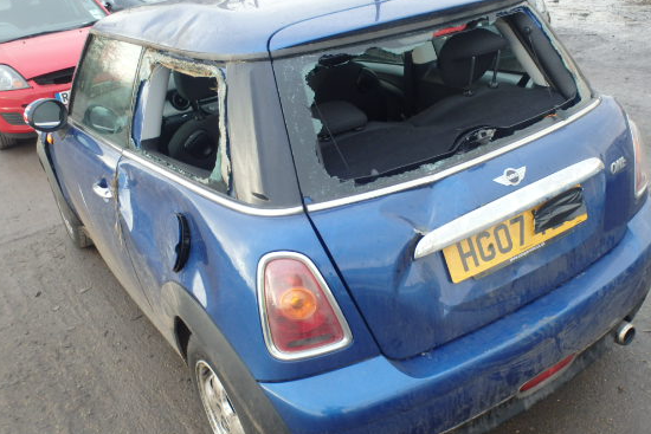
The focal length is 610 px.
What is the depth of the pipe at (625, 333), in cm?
209.9
